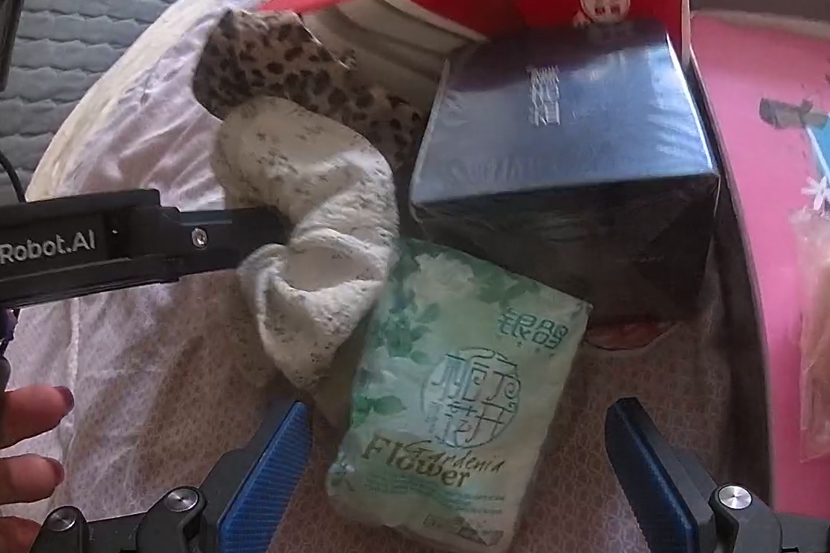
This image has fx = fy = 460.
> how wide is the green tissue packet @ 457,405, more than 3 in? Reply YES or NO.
NO
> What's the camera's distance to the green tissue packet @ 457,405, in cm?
It's 10.3 cm away.
